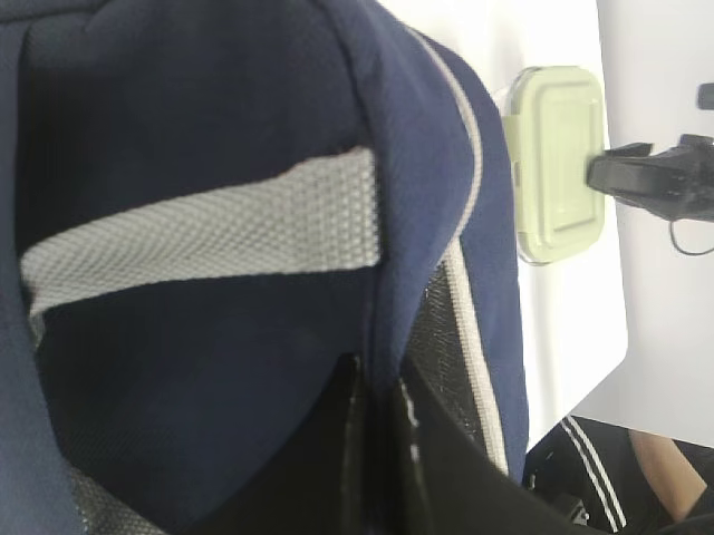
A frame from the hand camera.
How far is the grey strap at (213, 229) from where the picture was taken?
Answer:
About 3.6in
Not the pixel distance, the real one: how far is the grey strap at (213, 229) from the spot at (551, 381)?
Answer:
About 24.7in
How far does the camera sit from the spot at (256, 231)?
Answer:
About 3.6in
Using depth, how far is the spot at (581, 41) from the spot at (706, 261)?
Answer:
About 13.3in
which of the spot at (457, 499) and the spot at (667, 256) does the camera see from farther away
Answer:
The spot at (667, 256)
